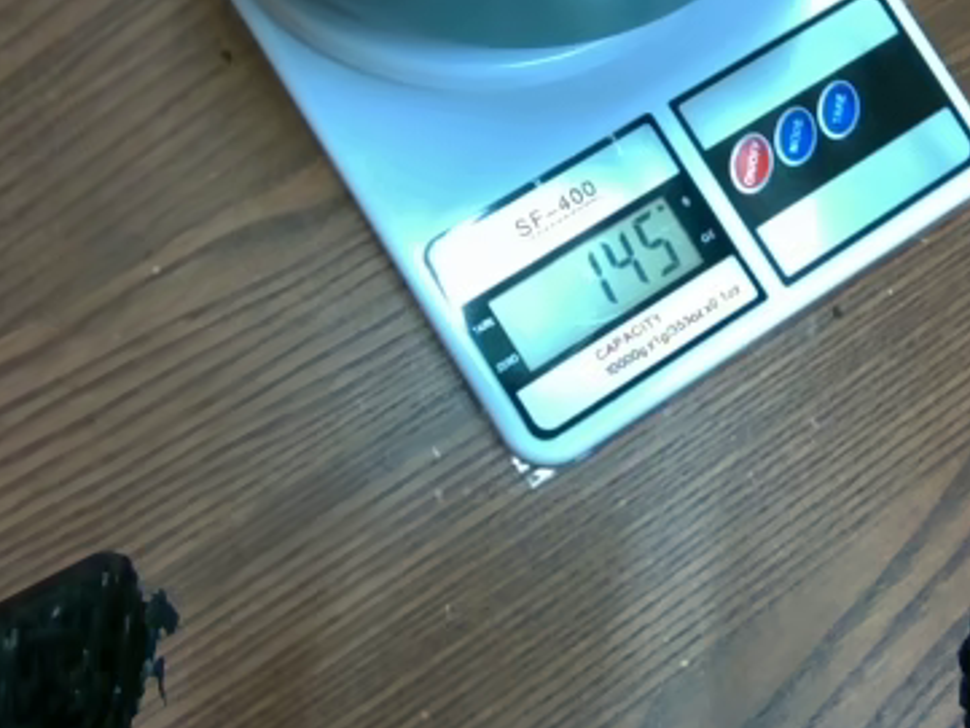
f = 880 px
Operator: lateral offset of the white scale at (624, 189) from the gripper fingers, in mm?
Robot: 12 mm to the right.
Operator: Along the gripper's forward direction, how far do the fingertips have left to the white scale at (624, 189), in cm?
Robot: 13.9 cm.
